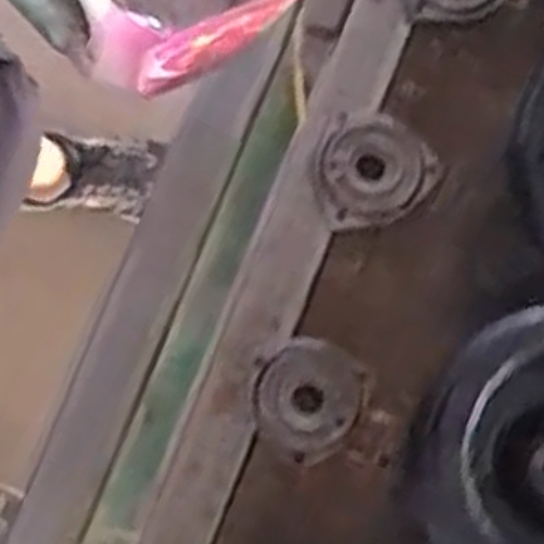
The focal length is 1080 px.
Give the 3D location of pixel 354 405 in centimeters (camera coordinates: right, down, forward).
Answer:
(4.4, 7.2, 58.4)

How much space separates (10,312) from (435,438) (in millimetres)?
990

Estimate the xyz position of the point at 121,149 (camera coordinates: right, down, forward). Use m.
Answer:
(-0.191, -0.156, 1.368)

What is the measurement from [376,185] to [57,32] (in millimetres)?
251

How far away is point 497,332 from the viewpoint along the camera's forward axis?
413mm

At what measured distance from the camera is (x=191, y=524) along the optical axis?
572 millimetres

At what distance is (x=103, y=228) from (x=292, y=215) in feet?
2.536

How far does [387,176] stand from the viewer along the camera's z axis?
0.603 metres

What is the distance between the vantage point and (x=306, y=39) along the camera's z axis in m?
1.314

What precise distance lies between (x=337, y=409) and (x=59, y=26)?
267 millimetres

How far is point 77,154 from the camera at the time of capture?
4.322ft

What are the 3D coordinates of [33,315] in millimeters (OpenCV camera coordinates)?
(-293, 54, 1316)

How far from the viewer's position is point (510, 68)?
0.624m

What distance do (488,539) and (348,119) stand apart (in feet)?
0.919

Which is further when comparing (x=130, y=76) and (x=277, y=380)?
(x=277, y=380)

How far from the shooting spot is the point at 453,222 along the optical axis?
59.4cm

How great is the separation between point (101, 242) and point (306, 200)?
30.24 inches

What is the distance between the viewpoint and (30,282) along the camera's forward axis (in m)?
1.317

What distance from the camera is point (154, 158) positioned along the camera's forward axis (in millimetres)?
1394

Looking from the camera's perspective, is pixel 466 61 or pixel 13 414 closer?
pixel 466 61

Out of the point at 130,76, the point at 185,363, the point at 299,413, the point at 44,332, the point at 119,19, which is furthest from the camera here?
the point at 185,363

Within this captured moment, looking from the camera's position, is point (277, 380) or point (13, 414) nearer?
point (277, 380)

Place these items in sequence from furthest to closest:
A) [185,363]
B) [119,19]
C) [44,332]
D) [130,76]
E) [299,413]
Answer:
[185,363] → [44,332] → [299,413] → [130,76] → [119,19]
